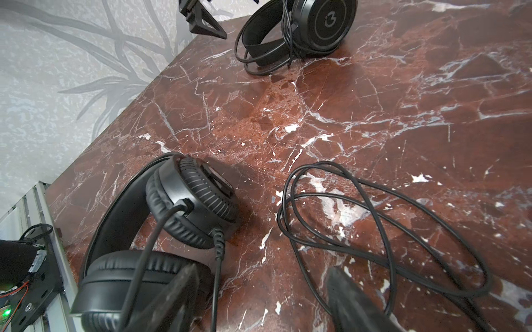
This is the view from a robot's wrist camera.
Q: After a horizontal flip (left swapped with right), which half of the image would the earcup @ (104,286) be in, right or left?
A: Right.
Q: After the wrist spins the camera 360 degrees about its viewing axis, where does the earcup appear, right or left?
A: Left.
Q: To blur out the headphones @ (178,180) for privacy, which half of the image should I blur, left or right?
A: Left.
